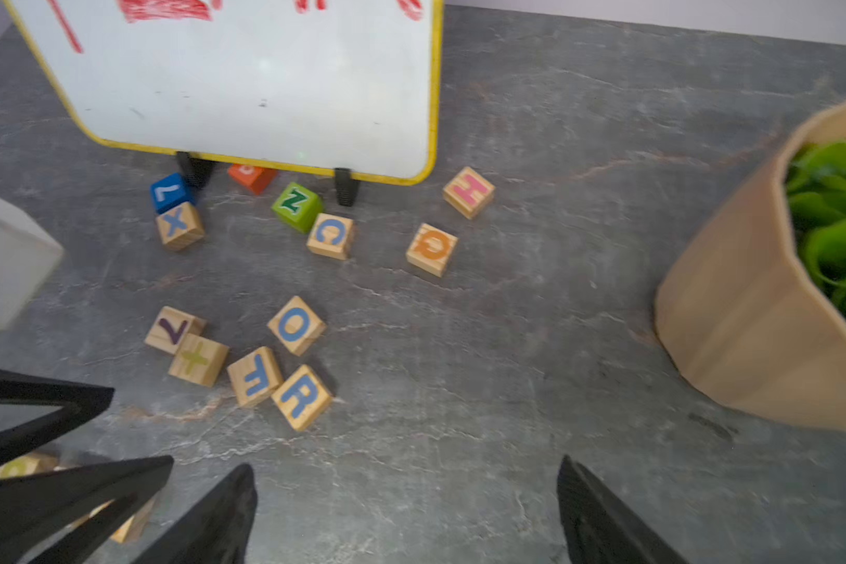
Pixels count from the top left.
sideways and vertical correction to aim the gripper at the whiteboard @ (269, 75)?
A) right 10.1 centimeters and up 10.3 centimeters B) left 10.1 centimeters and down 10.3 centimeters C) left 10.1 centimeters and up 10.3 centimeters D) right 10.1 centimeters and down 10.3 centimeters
C
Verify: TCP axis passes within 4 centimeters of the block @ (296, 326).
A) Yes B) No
B
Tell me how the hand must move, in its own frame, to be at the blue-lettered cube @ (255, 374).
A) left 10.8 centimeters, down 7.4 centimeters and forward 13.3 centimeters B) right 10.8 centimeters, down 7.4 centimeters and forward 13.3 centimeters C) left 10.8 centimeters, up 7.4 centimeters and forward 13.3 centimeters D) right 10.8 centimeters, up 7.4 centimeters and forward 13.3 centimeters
A
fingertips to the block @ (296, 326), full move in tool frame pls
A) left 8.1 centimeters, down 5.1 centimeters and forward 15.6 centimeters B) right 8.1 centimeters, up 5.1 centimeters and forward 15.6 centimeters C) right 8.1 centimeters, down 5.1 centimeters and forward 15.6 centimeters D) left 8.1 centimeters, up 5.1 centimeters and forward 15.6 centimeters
A
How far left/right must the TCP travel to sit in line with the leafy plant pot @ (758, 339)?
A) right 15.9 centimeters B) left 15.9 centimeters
A
